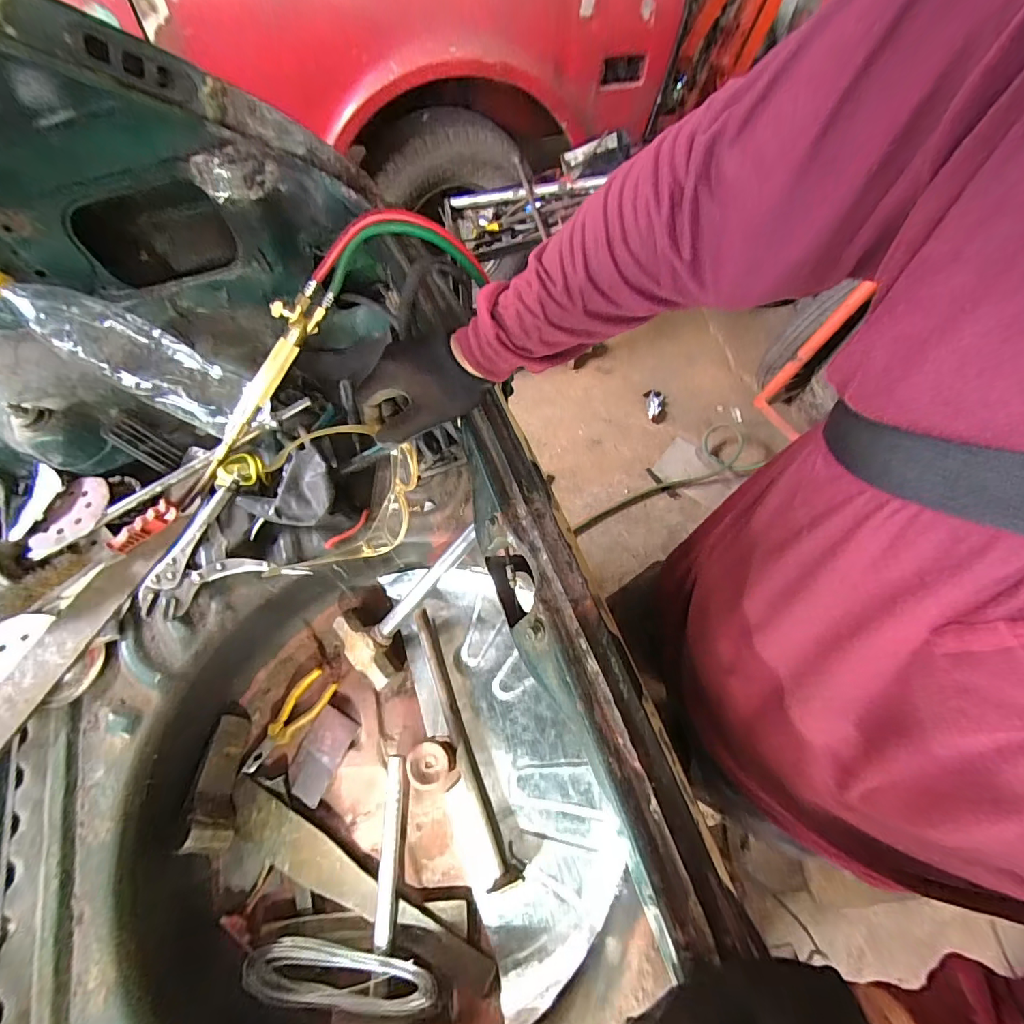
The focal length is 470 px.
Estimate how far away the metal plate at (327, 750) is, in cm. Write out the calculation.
Edge pixels: (344, 712), (296, 798)
Physical size parallel to the image plane ≈ 14.1 cm
Size in the image = √((344 − 296)² + (798 − 712)²) = 98 px
Distance from the camera = focal length × physical size / size in the image = 470 × 14.1 / 98 = 67.6 cm
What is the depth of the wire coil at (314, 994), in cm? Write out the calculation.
Edge pixels: (242, 965), (438, 989)
Physical size parallel to the image plane ≈ 23.0 cm
Size in the image = √((438 − 242)² + (989 − 965)²) = 197 px
Distance from the camera = focal length × physical size / size in the image = 470 × 23.0 / 197 = 54.9 cm
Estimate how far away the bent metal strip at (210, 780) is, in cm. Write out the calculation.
Edge pixels: (236, 705), (204, 855)
Physical size parallel to the image plane ≈ 20.6 cm
Size in the image = √((236 − 204)² + (855 − 705)²) = 153 px
Distance from the camera = focal length × physical size / size in the image = 470 × 20.6 / 153 = 63.3 cm
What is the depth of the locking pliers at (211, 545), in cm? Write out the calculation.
Edge pixels: (144, 617), (299, 566)
Physical size parallel to the image plane ≈ 22.5 cm
Size in the image = √((299 − 144)² + (617 − 566)²) = 163 px
Distance from the camera = focal length × physical size / size in the image = 470 × 22.5 / 163 = 64.9 cm
